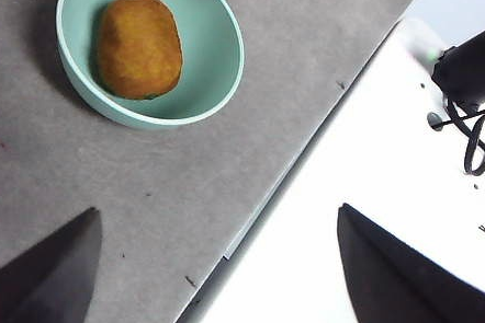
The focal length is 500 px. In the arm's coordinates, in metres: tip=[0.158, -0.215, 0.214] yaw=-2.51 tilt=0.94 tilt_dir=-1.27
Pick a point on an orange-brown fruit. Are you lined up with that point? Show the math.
Orange-brown fruit: pixel (138, 47)
Where the gripper would land, going straight down: (83, 309)
Offset right in the picture ≈ 0.006 m
Offset up in the picture ≈ 0.145 m
Picture right, in the arm's axes = (cos(yaw), sin(yaw)) = (cos(-2.51), sin(-2.51)) = (-0.807, -0.590)
Picture up, in the arm's axes = (-sin(yaw), cos(yaw)) = (0.590, -0.807)
Move = offset right × picture right + offset up × picture up = 0.006 × (-0.807, -0.590) + 0.145 × (0.590, -0.807) = (0.081, -0.121) m
Goal = tip + move = (0.158, -0.215) + (0.081, -0.121) = (0.239, -0.336) m
Distance to move = √(0.081² + (-0.121)²) = 0.146 m
Lined up (within 0.02 m)? 0.146 ≥ 0.02, so no
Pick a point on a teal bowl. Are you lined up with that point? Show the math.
Teal bowl: pixel (220, 22)
Where the gripper would land, going straight down: (83, 309)
Offset right in the picture ≈ 0.062 m
Offset up in the picture ≈ 0.183 m
Picture right, in the arm's axes = (cos(yaw), sin(yaw)) = (cos(-2.51), sin(-2.51)) = (-0.807, -0.590)
Picture up, in the arm's axes = (-sin(yaw), cos(yaw)) = (0.590, -0.807)
Move = offset right × picture right + offset up × picture up = 0.062 × (-0.807, -0.590) + 0.183 × (0.590, -0.807) = (0.058, -0.184) m
Goal = tip + move = (0.158, -0.215) + (0.058, -0.184) = (0.216, -0.399) m
Distance to move = √(0.058² + (-0.184)²) = 0.193 m
Lined up (within 0.02 m)? 0.193 ≥ 0.02, so no
